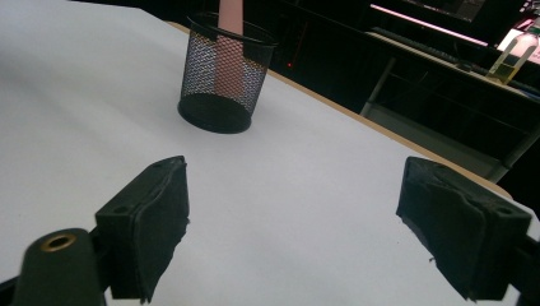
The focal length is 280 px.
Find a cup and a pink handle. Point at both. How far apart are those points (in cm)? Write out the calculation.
Cup: pixel (219, 82), depth ≈ 25.9 cm
Pink handle: pixel (229, 58), depth ≈ 24.7 cm
Difference across the image ≈ 2.2 cm
Depth difference = 25.9 − 24.7 = 1.2 cm
Straight-line distance = √(difference across the image² + depth difference²) = √(2.2² + 1.2²) = 2.5 cm
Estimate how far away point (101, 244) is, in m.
0.06
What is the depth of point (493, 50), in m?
1.28
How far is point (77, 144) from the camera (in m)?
0.21
